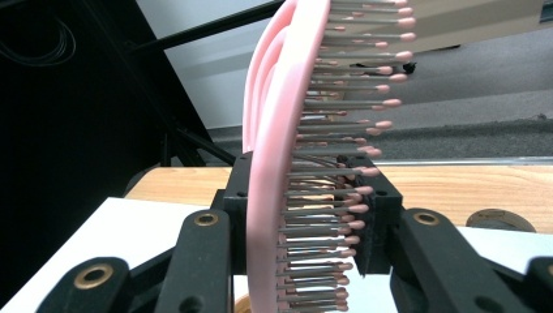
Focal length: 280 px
Estimate the camera's range to point (230, 17). (in m) Digits only.
Answer: 0.96
Please tell me the depth of point (188, 78) as seen from the camera. (in m) Digits only.
Answer: 1.58
Please compute the straight-line distance between point (44, 98) and point (188, 78). (in m) Digits only.
Answer: 0.66
Tell me the distance between the camera and point (209, 18). (in m) Digits only.
Answer: 1.23
depth from camera for point (44, 98)
(in m) Digits only.
Answer: 1.12
